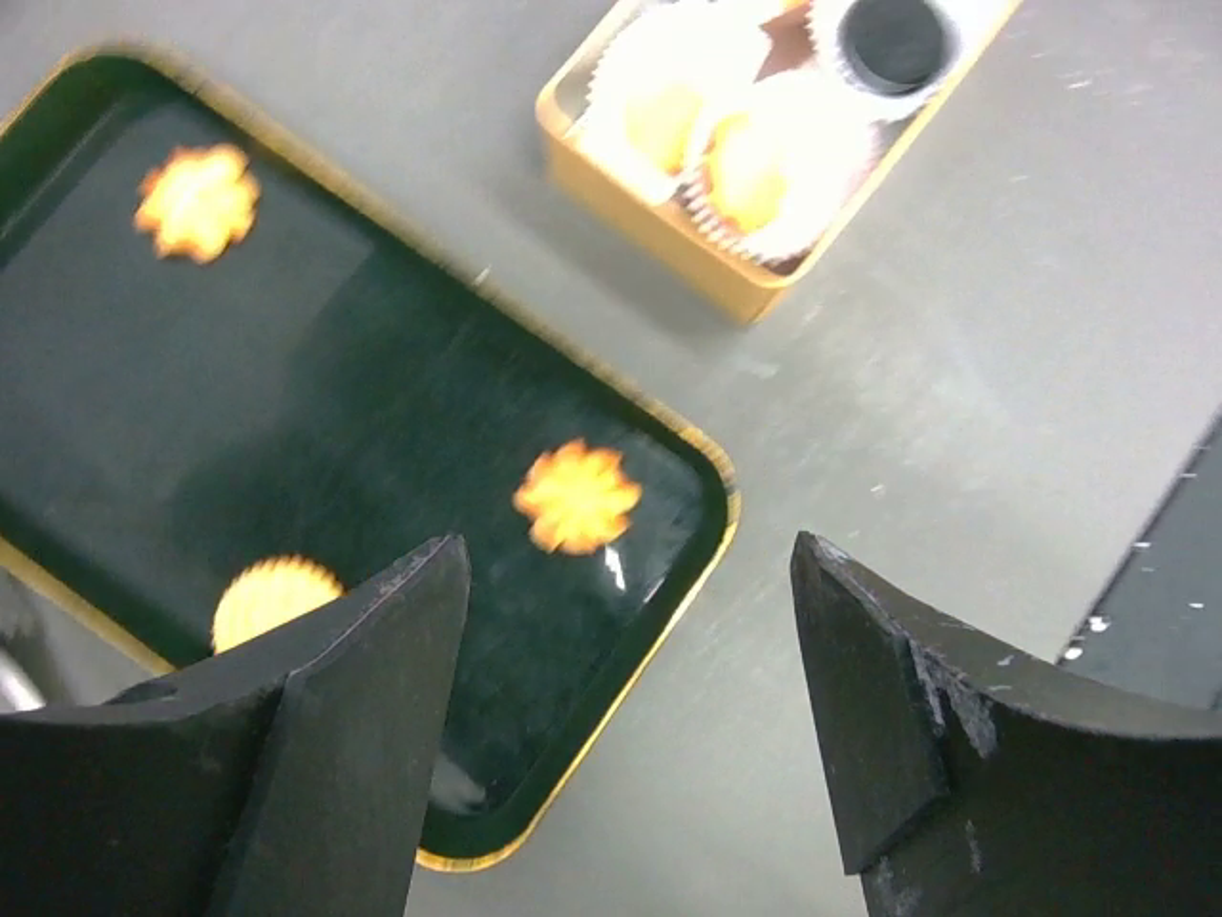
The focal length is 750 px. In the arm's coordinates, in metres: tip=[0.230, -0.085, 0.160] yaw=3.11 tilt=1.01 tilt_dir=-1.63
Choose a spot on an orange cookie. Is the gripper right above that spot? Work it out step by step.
Orange cookie: pixel (579, 497)
Going straight down, the gripper lands at: (617, 558)
Gap right in the picture ≈ -0.014 m
Gap up in the picture ≈ 0.023 m
Picture right, in the arm's axes = (cos(yaw), sin(yaw)) = (cos(3.11), sin(3.11)) = (-1.000, 0.032)
Picture up, in the arm's axes = (-sin(yaw), cos(yaw)) = (-0.032, -1.000)
Move = gap right × picture right + gap up × picture up = -0.014 × (-1.000, 0.032) + 0.023 × (-0.032, -1.000) = (0.013, -0.023) m
Target = tip + move = (0.230, -0.085) + (0.013, -0.023) = (0.243, -0.108) m
Distance to move = √(0.013² + (-0.023)²) = 0.026 m
Lined up (within 0.02 m)? 0.026 ≥ 0.02, so no
